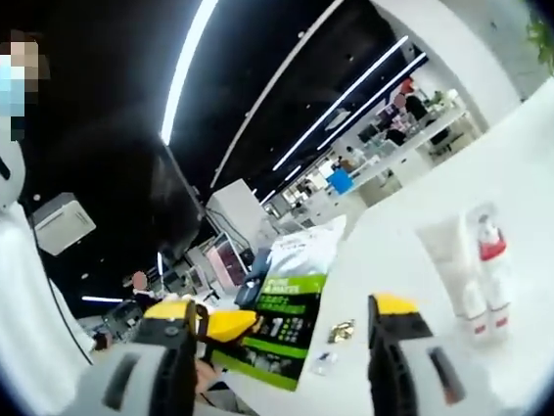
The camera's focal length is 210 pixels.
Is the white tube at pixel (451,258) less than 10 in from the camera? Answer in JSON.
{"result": true}
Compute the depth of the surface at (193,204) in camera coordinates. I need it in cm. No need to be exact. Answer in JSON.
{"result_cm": 57}
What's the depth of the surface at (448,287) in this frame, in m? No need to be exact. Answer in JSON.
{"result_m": 0.16}
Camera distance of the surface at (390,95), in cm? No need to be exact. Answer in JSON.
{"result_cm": 454}
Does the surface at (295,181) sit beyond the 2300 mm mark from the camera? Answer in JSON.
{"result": true}
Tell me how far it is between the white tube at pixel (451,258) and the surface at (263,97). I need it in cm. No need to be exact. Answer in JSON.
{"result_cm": 311}
